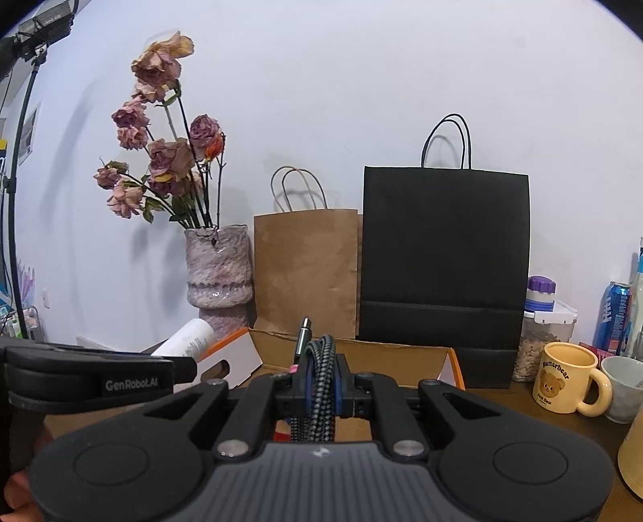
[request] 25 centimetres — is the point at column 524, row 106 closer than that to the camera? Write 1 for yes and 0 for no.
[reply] 0
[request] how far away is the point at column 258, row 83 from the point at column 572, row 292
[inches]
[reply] 31.2 inches
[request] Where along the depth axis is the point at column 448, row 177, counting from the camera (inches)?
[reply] 15.0 inches
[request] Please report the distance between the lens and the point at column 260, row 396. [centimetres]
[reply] 8.2 centimetres
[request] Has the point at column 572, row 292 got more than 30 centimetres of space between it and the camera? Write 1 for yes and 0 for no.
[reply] 1
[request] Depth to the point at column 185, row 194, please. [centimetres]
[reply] 45.5 centimetres
